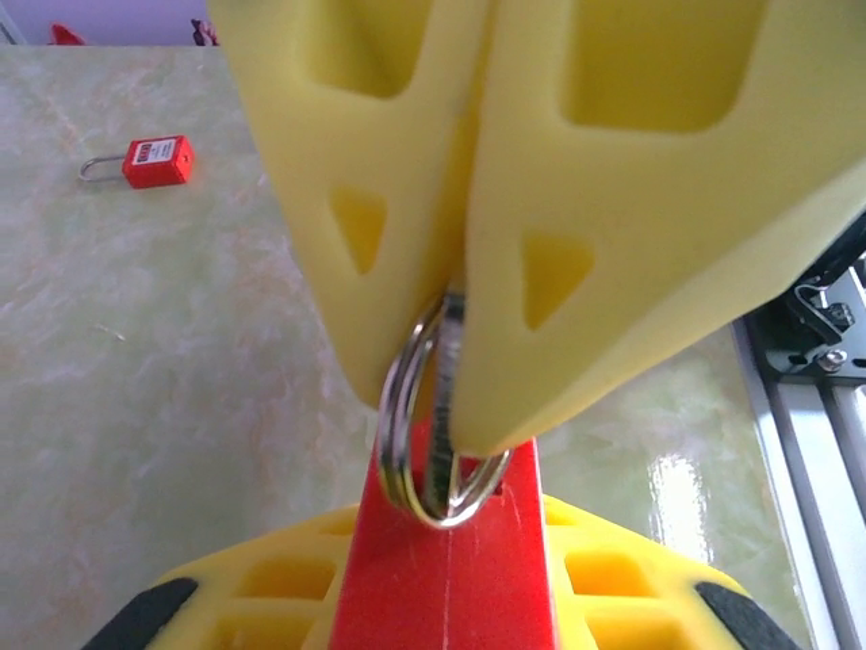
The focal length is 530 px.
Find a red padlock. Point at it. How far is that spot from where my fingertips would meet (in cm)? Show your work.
Where the fingertips would meet: pixel (439, 491), depth ≈ 9.5 cm
Red padlock: pixel (154, 161), depth ≈ 42.1 cm
Forward = object depth - fingertip depth = 42.1 - 9.5 = 32.6 cm
Right of the fingertips ≈ -22.3 cm
Down from the fingertips ≈ -16.0 cm
Total distance = √(forward² + right² + down²) = √(32.6² + (-22.3)² + (-16.0)²) = 42.6 cm
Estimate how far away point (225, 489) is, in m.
0.287
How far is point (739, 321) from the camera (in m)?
0.332
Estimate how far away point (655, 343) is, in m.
0.041
